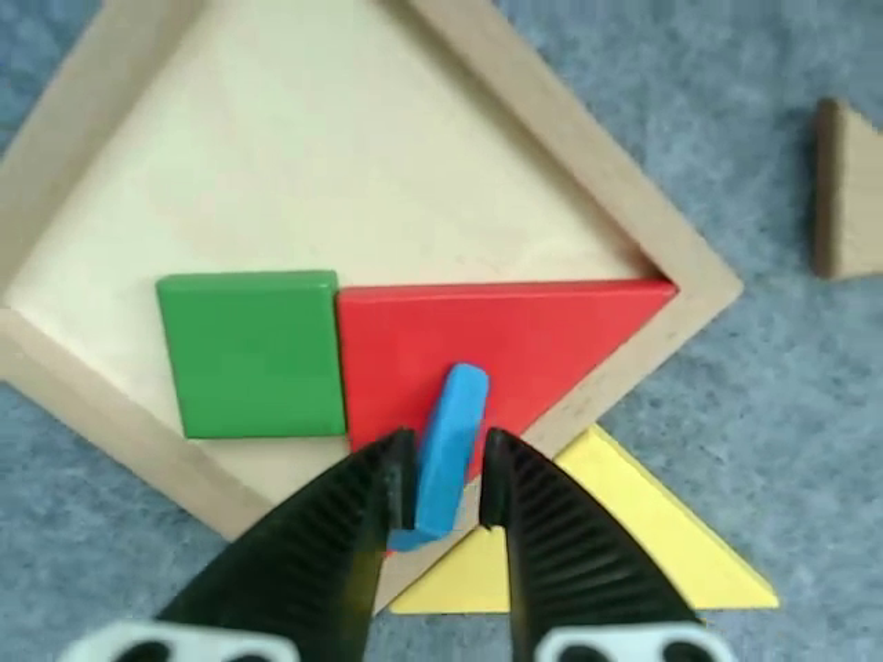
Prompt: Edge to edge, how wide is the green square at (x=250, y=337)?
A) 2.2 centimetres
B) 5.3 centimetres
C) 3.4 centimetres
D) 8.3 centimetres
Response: C

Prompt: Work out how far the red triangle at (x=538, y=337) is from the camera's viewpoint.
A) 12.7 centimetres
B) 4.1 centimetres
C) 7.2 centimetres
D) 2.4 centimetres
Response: A

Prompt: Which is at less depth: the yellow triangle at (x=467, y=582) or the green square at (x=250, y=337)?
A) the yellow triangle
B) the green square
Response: B

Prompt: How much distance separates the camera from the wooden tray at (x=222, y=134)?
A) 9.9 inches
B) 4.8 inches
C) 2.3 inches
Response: B

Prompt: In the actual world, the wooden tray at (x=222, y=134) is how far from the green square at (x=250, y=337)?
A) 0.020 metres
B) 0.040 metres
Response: B

